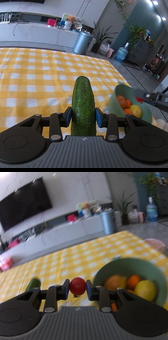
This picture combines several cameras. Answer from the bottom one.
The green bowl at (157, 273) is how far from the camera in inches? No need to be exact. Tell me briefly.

8 inches or so.

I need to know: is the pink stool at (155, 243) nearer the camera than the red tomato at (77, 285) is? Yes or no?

No

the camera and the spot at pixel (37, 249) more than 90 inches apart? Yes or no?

No

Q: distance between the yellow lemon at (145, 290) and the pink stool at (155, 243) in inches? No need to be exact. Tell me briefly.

approx 31 inches

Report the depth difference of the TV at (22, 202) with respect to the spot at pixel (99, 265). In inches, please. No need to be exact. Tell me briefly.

Close to 39 inches.

